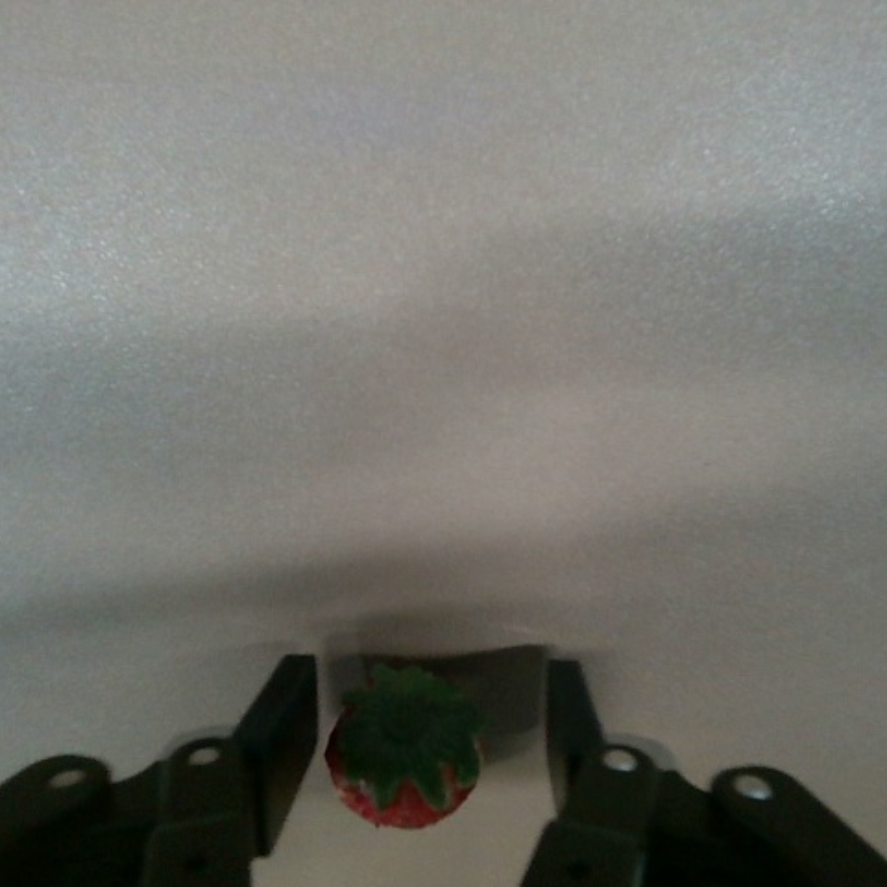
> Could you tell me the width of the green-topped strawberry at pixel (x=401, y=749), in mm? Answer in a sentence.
I'd put it at 28 mm.
